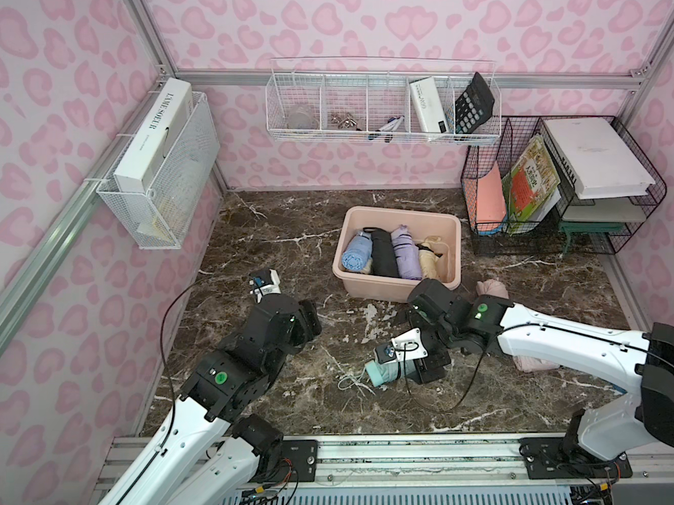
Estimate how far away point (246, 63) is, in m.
0.956
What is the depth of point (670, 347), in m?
0.442
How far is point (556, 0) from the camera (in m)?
0.854
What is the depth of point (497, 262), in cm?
105.0
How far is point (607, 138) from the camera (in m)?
1.016
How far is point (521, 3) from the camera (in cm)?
86.2
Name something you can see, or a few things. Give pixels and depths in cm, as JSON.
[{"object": "black calculator", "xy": [475, 104], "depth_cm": 93.1}, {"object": "white wire side basket", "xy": [160, 217], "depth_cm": 74.4}, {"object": "green red book", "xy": [531, 190], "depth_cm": 103.6}, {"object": "white long box", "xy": [141, 166], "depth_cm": 67.3}, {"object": "green tray", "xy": [579, 216], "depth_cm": 93.9}, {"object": "black wire file rack", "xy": [590, 179], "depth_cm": 90.3}]
